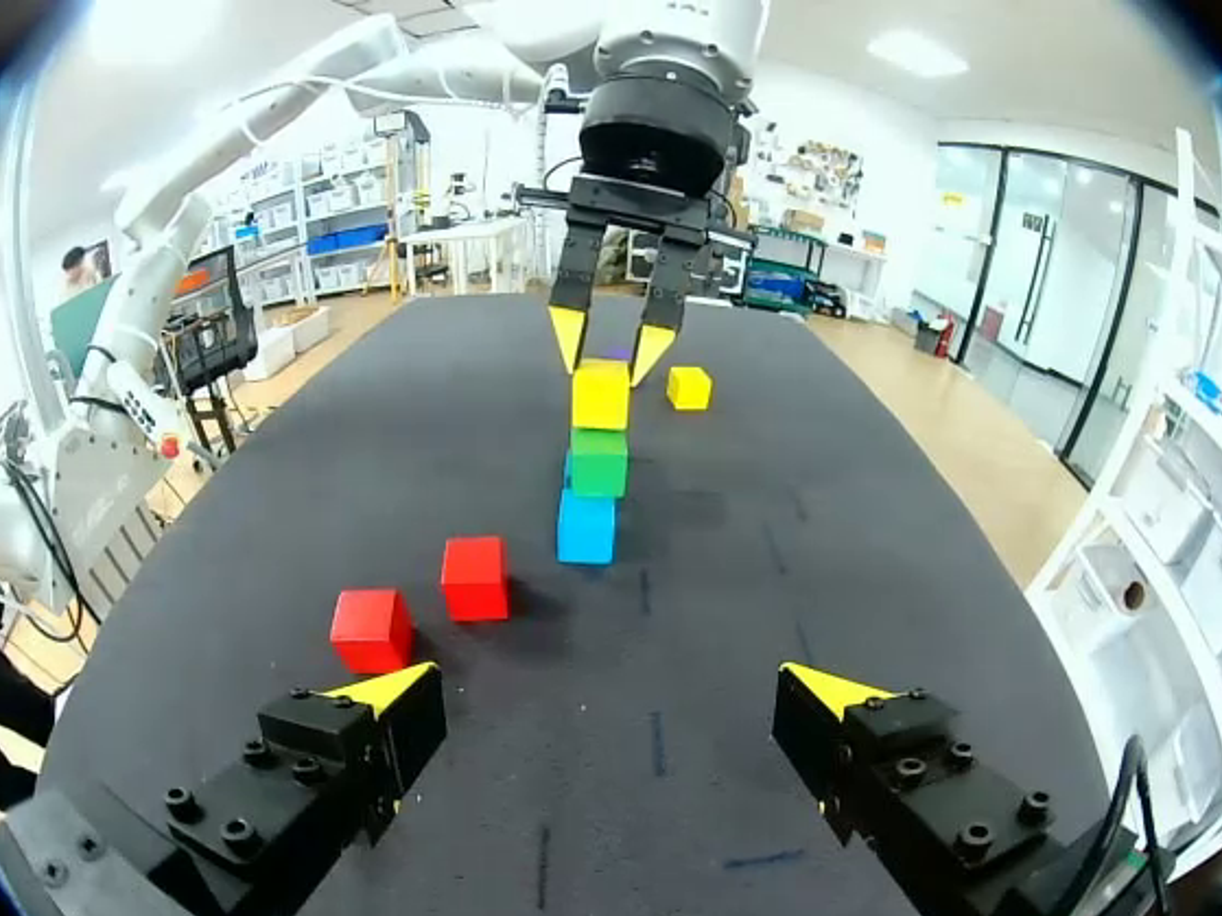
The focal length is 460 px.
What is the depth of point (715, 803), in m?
0.159
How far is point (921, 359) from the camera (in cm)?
320.0
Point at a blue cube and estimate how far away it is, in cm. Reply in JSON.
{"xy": [584, 519], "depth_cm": 24.6}
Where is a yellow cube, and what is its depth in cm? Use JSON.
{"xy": [600, 381], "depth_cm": 23.8}
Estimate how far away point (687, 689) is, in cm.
20.2
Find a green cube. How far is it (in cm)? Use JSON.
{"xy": [595, 449], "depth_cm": 24.3}
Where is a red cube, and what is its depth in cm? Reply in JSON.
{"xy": [473, 562], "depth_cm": 21.4}
